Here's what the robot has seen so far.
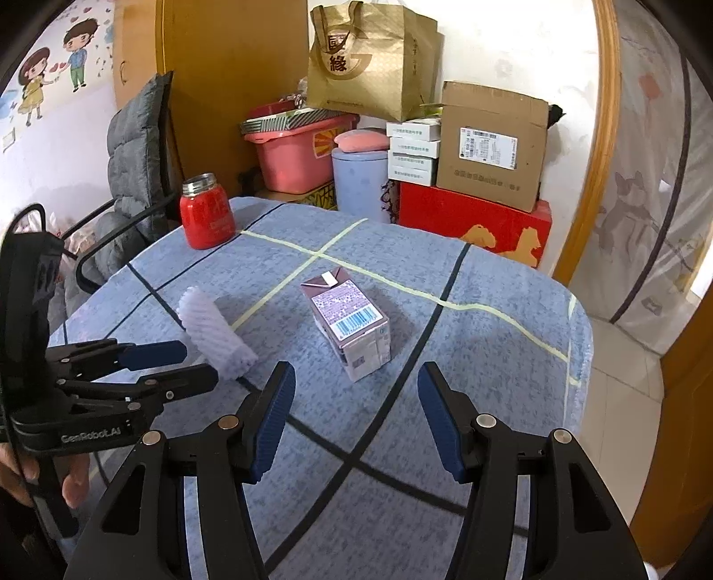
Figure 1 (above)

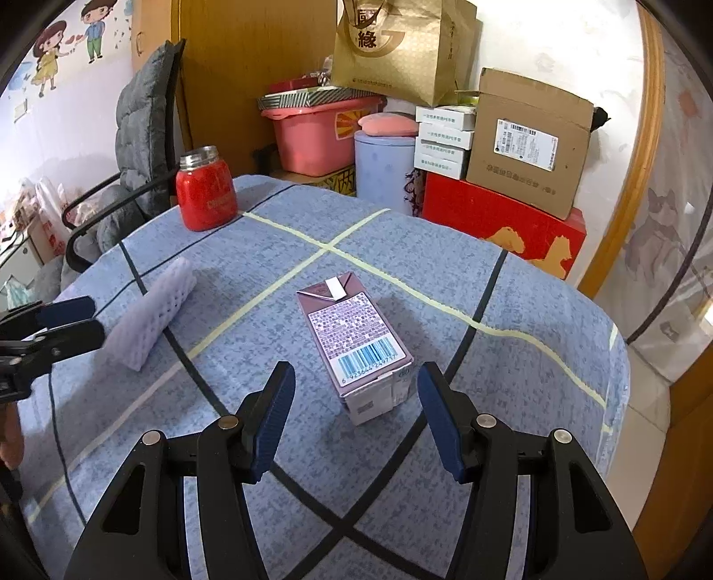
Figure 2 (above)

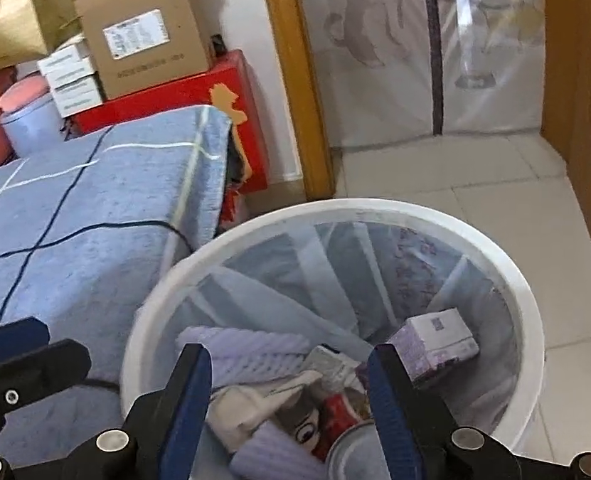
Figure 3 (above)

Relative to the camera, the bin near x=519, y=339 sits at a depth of 210 mm.
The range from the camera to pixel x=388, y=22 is 1186 mm.
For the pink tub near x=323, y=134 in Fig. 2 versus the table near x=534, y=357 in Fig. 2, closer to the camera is the table.
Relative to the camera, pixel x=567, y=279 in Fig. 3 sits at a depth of 862 mm.
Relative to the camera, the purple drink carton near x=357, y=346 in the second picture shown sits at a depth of 125 mm.
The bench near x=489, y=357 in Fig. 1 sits 201 mm from the camera.
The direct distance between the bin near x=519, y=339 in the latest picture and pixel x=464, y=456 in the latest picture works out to 166 mm.
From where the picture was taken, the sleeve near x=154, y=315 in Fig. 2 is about 181 mm away.
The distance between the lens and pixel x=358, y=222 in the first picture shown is 387 mm.
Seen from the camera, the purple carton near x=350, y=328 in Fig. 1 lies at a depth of 172 mm.
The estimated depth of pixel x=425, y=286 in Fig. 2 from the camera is 229 mm.
